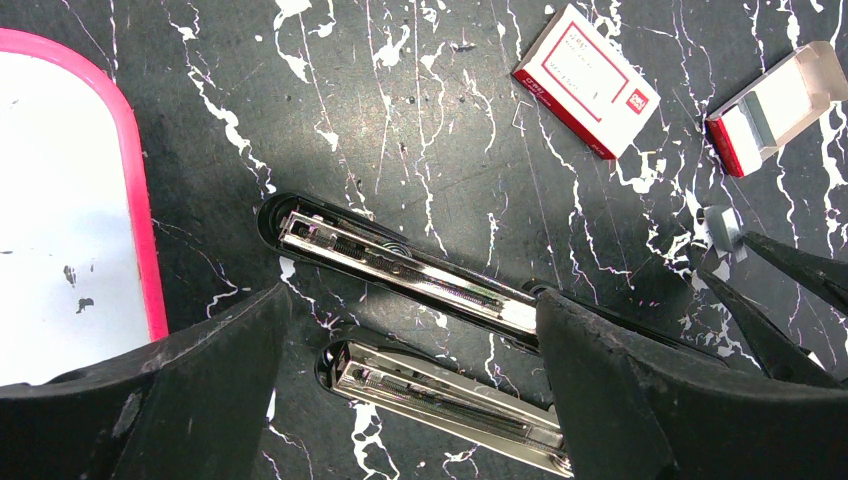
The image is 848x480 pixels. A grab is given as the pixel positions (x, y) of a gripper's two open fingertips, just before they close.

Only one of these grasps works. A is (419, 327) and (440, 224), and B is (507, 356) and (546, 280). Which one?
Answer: A

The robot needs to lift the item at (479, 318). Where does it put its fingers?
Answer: [[393, 311], [430, 227]]

